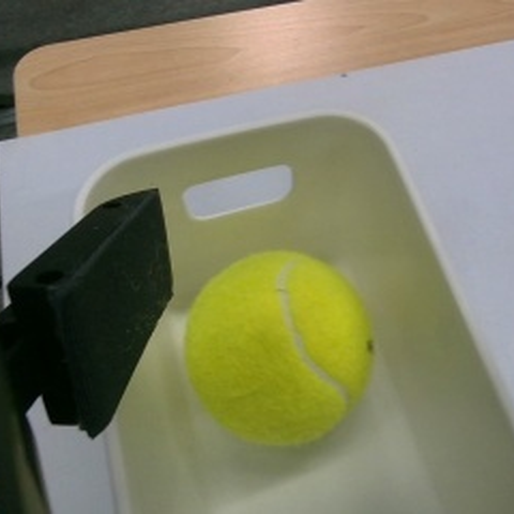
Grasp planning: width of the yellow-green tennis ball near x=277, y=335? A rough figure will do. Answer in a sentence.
My estimate is 7 centimetres.

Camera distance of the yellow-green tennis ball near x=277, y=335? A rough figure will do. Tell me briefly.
About 15 centimetres.

